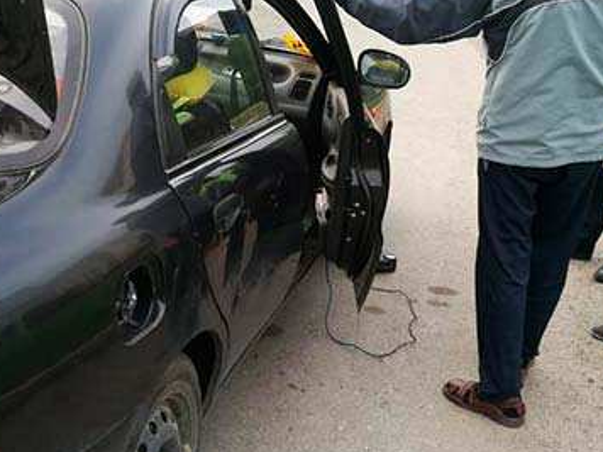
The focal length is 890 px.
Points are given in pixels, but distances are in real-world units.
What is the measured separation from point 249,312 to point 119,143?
3.13ft

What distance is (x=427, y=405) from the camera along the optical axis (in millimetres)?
3594

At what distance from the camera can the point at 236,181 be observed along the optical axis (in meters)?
2.62

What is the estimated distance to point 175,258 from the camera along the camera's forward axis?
7.13 ft

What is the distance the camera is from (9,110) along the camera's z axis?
207 cm

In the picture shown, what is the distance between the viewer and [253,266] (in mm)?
2785

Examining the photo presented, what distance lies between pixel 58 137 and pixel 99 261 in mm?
332

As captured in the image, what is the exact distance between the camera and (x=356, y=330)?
4.13m

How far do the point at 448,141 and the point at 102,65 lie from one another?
586 centimetres

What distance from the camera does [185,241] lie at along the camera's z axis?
2233 millimetres

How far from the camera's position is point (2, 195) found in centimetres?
184

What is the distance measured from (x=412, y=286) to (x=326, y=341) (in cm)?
88

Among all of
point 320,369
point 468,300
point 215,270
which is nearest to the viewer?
point 215,270

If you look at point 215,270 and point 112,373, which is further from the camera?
point 215,270

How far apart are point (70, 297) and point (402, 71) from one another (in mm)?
2002

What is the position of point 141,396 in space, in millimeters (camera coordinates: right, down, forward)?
(-372, 397, 2058)

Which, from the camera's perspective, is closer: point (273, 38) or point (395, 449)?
point (395, 449)

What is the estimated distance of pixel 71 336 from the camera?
5.73 feet

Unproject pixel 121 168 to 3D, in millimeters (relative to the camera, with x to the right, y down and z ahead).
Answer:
(-422, -135, 2056)

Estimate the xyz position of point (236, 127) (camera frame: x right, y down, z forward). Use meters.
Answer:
(-0.21, -0.31, 2.84)

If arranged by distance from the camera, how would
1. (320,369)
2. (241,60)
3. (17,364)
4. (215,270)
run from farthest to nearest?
(320,369) > (241,60) > (215,270) > (17,364)

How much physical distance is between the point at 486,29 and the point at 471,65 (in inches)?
365

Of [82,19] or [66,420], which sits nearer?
[66,420]
